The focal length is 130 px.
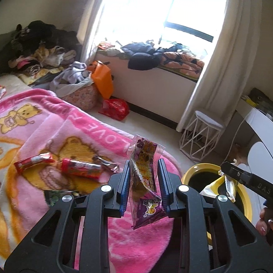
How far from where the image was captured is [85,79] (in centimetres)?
123.1

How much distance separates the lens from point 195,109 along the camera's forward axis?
3.816ft

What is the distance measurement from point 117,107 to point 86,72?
22.29 inches

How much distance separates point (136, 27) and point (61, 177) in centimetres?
243.6

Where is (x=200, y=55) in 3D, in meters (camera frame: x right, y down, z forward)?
(0.731, -0.946, 1.154)

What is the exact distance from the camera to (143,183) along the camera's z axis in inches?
4.06

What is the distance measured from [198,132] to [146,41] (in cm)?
137.8

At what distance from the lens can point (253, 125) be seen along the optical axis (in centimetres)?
66.8

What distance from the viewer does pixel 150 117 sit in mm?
1653

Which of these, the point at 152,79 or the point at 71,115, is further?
the point at 152,79

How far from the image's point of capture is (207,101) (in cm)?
117.6

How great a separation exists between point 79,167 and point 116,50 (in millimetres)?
1647

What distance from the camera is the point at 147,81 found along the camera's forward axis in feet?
4.684

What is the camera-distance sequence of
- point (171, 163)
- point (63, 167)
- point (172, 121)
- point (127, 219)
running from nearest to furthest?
point (127, 219), point (63, 167), point (171, 163), point (172, 121)

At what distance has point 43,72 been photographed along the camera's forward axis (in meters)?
1.104

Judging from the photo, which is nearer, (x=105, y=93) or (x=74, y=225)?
(x=74, y=225)

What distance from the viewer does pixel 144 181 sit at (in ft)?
0.349

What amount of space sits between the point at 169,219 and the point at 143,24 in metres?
2.512

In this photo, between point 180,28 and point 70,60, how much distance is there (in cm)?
173.2

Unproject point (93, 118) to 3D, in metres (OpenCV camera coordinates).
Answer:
(-0.161, -0.064, 0.456)

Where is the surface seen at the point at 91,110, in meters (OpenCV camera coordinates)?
(-0.548, -0.309, 1.477)

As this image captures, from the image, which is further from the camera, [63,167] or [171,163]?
[171,163]

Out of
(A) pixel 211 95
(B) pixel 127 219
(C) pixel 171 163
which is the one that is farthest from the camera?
(A) pixel 211 95
